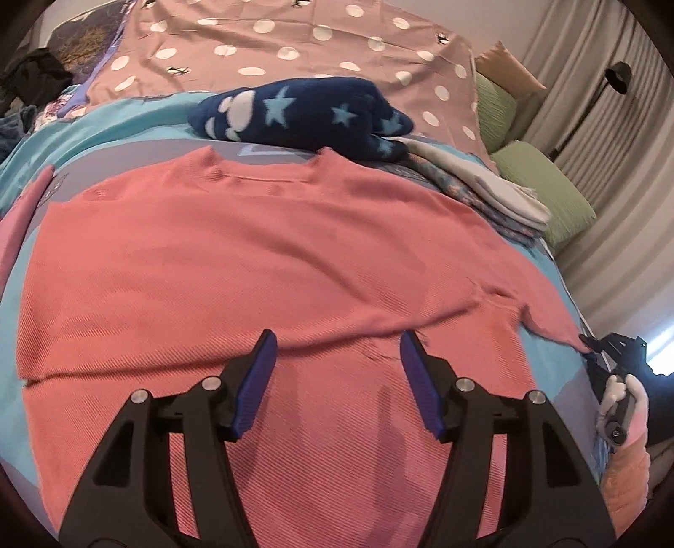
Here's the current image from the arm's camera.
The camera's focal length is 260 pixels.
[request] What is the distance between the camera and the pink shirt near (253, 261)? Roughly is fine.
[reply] 16 centimeters
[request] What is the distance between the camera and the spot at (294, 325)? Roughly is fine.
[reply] 14 centimeters
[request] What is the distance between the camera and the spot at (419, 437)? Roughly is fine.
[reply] 12 centimeters
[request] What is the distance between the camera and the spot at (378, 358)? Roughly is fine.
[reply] 14 centimeters
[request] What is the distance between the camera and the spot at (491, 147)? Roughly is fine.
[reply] 103 centimeters
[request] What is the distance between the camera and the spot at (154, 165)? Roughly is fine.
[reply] 18 centimeters
